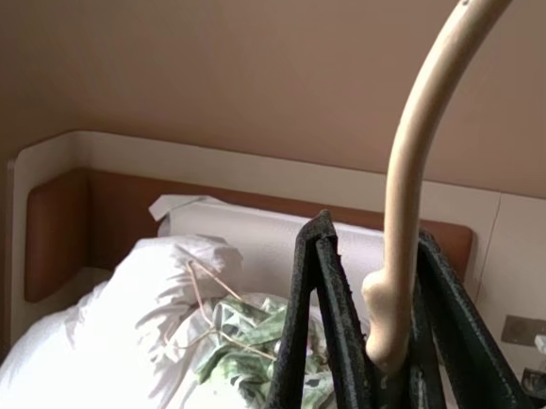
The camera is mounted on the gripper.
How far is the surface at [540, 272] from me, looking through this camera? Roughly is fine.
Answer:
1.7 metres
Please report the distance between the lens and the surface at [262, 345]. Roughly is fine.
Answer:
1.0 metres
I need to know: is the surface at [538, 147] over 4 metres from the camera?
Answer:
no
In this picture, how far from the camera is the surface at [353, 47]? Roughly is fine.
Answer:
1.6 metres
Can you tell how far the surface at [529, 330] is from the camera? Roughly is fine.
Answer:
1.7 metres
